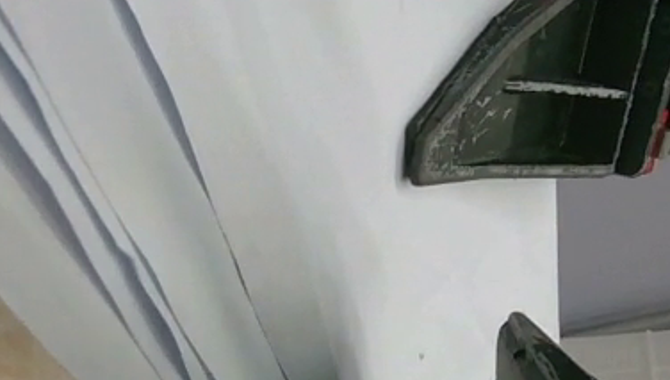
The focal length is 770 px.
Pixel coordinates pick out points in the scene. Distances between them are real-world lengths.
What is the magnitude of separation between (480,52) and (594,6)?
2.12 inches

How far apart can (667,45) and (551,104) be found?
3.7 cm

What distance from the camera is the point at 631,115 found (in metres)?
0.217

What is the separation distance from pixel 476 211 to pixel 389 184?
4.1 cm

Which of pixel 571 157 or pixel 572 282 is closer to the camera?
pixel 571 157

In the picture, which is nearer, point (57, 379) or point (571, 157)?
point (571, 157)

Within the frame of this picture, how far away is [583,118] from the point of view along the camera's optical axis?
0.218 metres

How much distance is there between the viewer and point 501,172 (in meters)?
0.195

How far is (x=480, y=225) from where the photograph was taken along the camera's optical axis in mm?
209

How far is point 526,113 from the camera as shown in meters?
0.202

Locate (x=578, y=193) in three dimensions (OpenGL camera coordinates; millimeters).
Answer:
(268, -4, -830)

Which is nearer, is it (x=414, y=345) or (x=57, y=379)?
(x=414, y=345)

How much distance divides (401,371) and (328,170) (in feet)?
0.211

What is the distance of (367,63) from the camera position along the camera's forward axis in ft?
0.520

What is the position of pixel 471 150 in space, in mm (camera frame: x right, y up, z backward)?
(34, 9, -187)

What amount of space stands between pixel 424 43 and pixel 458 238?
5.5 centimetres

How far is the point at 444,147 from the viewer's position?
17.8 cm

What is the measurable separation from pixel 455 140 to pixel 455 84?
1.3 centimetres

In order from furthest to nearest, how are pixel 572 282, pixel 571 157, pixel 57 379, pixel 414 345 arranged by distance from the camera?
pixel 572 282
pixel 57 379
pixel 571 157
pixel 414 345

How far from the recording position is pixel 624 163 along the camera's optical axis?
0.220m

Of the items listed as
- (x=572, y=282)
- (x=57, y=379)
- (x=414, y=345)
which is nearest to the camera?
(x=414, y=345)

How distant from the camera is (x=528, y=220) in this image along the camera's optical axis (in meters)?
0.228

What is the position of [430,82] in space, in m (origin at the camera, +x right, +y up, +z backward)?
(0.022, 0.025, -0.179)
